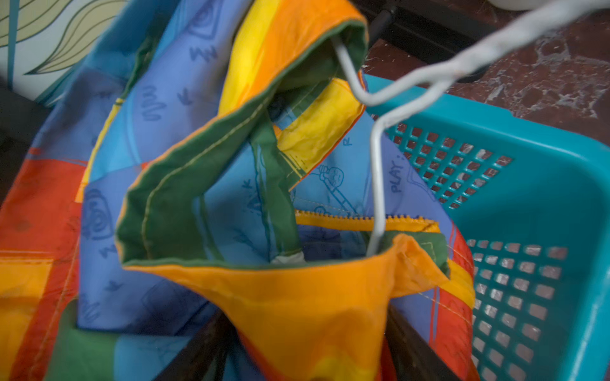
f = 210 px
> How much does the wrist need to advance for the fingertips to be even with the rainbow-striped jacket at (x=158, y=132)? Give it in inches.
~0.8 in
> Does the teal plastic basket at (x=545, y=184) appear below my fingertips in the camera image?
No
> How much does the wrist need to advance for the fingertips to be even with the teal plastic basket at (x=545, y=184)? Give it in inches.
~2.0 in
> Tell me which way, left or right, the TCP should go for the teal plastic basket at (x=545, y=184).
Right
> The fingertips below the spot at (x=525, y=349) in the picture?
No
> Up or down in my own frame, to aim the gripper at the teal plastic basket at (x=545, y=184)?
Up
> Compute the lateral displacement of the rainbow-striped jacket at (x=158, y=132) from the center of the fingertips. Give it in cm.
5.6 cm left
